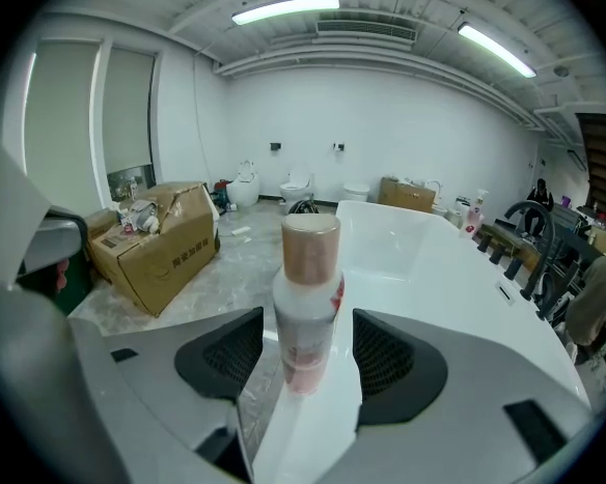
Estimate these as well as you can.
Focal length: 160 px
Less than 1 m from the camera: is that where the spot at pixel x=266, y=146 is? No
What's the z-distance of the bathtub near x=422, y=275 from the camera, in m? 0.85
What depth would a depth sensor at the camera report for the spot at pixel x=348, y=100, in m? 1.84
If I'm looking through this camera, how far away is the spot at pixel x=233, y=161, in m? 2.73
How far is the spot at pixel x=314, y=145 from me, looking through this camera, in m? 2.30
